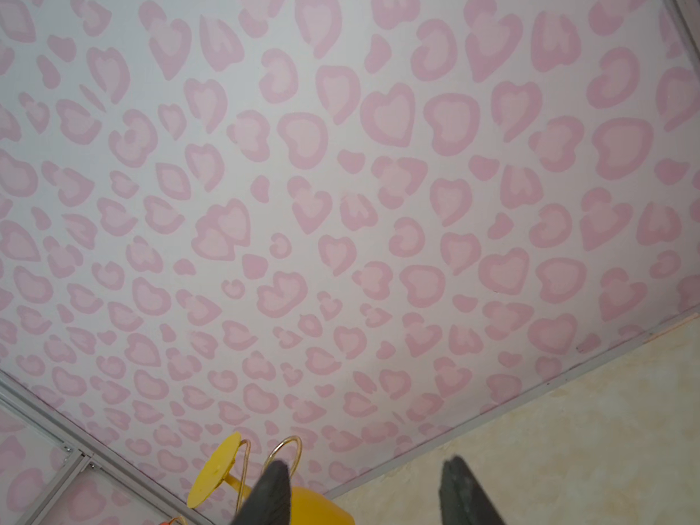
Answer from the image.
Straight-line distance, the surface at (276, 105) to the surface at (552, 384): fifty-seven centimetres.
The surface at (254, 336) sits sixty-eight centimetres from the camera.
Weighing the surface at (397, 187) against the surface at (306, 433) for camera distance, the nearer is the surface at (397, 187).
